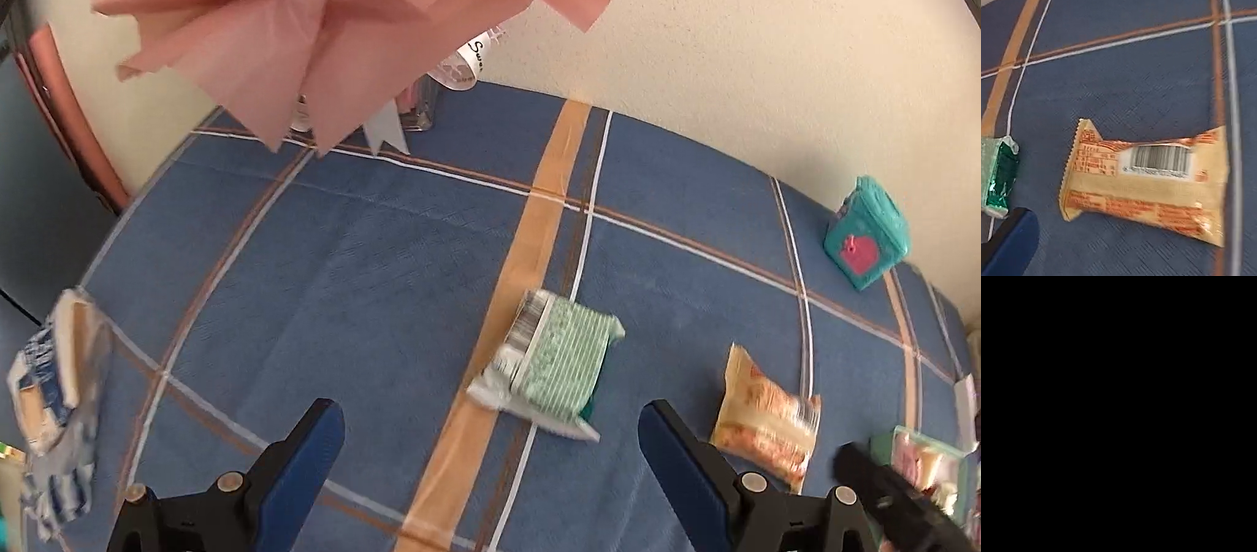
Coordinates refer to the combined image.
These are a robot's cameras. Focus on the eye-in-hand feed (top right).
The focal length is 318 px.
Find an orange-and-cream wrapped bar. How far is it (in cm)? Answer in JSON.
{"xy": [1149, 179], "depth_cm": 16.5}
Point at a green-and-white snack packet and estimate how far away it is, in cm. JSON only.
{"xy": [987, 171], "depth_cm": 22.0}
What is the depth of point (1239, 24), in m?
0.226
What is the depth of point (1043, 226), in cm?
21.0
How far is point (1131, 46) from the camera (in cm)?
25.1
